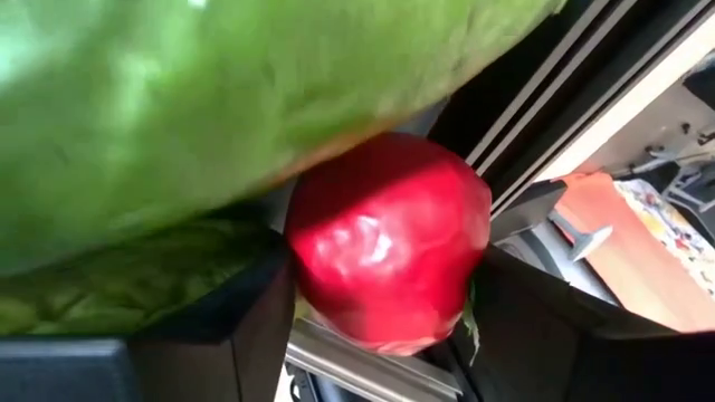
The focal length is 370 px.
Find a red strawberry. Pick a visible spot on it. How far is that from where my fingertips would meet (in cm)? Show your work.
Where the fingertips would meet: at (391, 263), depth ≈ 10.9 cm
Red strawberry: at (391, 240), depth ≈ 8.6 cm
Ahead = object depth − fingertip depth = 8.6 − 10.9 = -2.3 cm
Right of the fingertips ≈ -0.2 cm
Down from the fingertips ≈ -0.9 cm
Distance = √(ahead² + right² + down²) = √((-2.3)² + (-0.2)² + (-0.9)²) = 2.5 cm
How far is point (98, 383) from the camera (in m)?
0.037
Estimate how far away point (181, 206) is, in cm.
6.8
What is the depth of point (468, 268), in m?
0.093
